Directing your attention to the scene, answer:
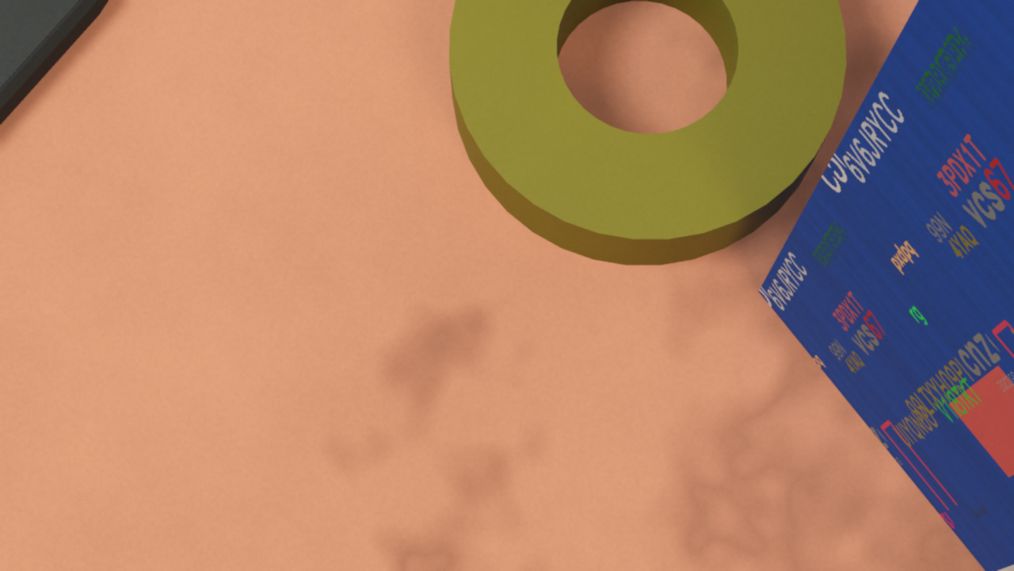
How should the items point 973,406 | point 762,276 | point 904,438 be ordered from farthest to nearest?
point 762,276 > point 904,438 > point 973,406

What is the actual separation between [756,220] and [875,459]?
0.155 ft

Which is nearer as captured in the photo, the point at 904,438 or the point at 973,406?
the point at 973,406

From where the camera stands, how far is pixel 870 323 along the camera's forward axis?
31.1 centimetres

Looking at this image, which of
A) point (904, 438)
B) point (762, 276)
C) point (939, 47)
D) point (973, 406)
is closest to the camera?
point (939, 47)

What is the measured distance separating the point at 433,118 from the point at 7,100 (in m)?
0.08

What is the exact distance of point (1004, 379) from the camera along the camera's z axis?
273mm

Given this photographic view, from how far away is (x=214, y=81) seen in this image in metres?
0.37

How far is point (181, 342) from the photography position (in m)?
0.35

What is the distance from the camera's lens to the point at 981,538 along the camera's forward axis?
1.096 ft

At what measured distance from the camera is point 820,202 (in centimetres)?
29.3

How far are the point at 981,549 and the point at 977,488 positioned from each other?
2.6 cm

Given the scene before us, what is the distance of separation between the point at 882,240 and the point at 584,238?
0.255ft

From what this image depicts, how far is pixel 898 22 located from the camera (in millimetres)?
369

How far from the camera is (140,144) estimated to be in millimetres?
364

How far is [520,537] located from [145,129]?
4.00 inches

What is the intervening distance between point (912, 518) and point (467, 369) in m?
0.08

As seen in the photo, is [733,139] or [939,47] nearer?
[939,47]

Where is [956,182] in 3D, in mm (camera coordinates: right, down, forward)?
(55, -13, 242)

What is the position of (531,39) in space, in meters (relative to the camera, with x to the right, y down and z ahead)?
(0.004, -0.043, 0.348)

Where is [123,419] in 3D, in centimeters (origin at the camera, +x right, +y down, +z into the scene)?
(-6.8, 2.4, 35.2)

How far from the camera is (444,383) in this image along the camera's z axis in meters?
0.35
